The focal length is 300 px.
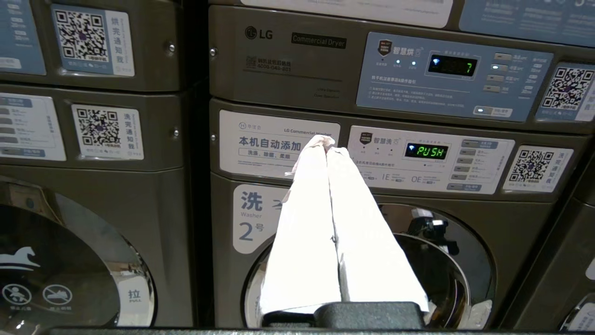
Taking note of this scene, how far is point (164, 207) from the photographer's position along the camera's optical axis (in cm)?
55.9

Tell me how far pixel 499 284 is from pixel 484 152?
0.338 metres

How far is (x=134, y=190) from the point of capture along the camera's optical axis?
1.741 ft

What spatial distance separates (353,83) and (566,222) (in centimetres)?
52.7

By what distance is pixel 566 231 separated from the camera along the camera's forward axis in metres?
0.591

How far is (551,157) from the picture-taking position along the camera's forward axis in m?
0.510

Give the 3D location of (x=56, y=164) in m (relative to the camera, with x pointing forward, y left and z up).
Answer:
(0.494, 0.401, 0.007)

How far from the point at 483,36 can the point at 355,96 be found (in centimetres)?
18.7

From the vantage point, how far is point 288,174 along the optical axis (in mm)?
510

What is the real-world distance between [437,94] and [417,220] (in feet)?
0.765

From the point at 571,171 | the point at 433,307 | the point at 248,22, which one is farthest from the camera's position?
the point at 433,307

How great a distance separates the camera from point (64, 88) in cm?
44.8

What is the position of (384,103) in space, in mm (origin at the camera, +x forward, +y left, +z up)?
(449, -127, 97)

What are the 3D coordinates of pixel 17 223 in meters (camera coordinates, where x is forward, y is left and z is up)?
(0.552, 0.518, -0.102)

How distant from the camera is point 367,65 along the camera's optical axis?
0.422 meters

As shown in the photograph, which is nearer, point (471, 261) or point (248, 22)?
point (248, 22)

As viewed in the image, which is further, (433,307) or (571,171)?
(433,307)

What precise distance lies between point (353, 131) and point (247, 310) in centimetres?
46.2

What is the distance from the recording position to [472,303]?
2.162ft

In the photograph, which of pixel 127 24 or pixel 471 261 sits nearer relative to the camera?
pixel 127 24

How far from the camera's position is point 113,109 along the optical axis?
46.3 centimetres

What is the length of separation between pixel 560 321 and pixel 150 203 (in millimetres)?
929

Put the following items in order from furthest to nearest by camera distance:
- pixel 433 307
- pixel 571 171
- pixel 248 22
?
pixel 433 307
pixel 571 171
pixel 248 22
